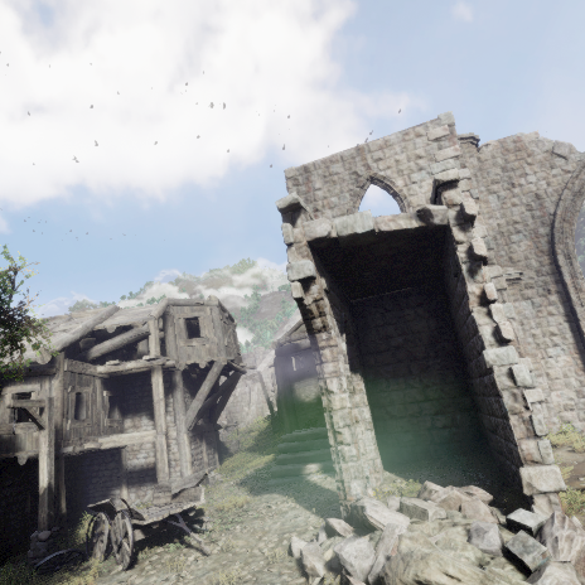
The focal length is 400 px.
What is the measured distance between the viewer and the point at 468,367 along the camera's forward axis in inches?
431

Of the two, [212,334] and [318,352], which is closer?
[318,352]

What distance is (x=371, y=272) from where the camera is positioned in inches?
442

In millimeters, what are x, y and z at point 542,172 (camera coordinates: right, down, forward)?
(7802, -3742, 13518)

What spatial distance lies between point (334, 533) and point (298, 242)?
18.1 ft

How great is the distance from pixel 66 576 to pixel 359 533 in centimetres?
641

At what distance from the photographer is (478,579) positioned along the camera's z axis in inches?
160

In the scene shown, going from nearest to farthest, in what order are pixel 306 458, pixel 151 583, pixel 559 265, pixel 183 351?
pixel 151 583
pixel 559 265
pixel 306 458
pixel 183 351

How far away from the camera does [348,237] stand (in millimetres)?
8513

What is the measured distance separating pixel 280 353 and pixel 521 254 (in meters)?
13.6

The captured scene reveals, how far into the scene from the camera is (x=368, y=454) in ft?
34.8

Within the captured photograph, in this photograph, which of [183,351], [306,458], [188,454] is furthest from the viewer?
[183,351]

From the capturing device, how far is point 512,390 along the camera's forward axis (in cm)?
732

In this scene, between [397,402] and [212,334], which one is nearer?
[397,402]

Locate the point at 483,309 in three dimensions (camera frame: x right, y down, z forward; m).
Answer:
(3.77, 0.36, 8.35)

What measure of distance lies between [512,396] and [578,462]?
3.90m

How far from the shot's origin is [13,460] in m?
12.4

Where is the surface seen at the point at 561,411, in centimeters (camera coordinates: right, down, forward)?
(747, 337, 1177)

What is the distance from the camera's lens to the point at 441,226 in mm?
8779

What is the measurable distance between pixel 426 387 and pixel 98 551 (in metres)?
9.97

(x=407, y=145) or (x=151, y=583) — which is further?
(x=407, y=145)

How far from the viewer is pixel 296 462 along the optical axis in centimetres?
1404

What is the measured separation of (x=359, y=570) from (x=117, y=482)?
13.9 m
